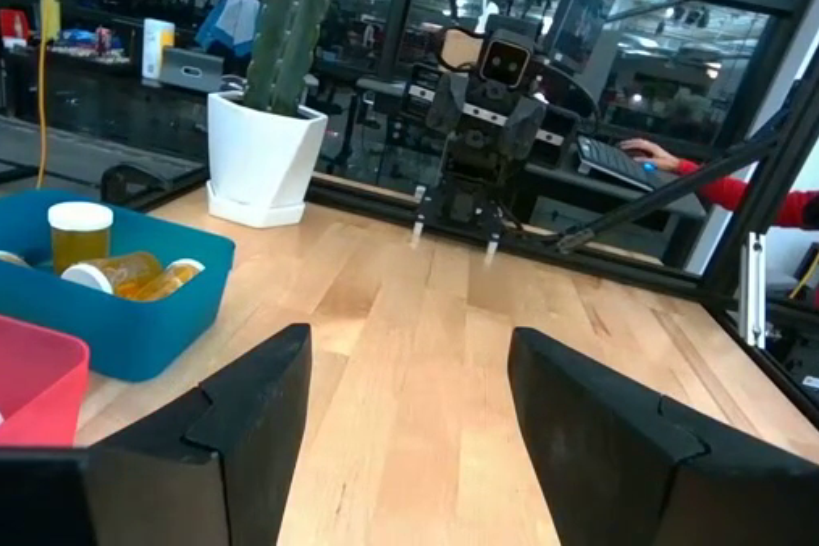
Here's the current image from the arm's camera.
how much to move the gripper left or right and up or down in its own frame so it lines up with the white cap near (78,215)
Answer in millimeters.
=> 238 mm left; 51 mm down
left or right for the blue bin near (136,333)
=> Left
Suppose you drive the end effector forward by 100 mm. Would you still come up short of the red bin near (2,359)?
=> Yes
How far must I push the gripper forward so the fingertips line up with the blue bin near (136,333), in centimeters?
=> 20.4 cm
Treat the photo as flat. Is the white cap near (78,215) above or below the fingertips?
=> Above
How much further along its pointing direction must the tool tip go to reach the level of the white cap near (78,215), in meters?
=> 0.302 m
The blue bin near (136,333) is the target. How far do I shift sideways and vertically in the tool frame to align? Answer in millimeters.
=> 159 mm left; 104 mm down
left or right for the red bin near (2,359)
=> Left
